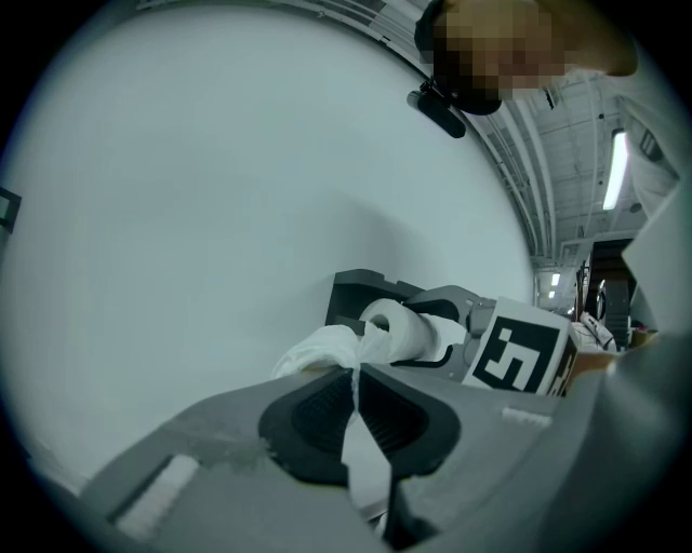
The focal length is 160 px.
Relative to the camera, is the surface at (301, 207) nearer than the surface at (423, 381)? No.
Estimate the camera's range to the surface at (373, 181). 13.4 in.
Can you see the roll? Yes.
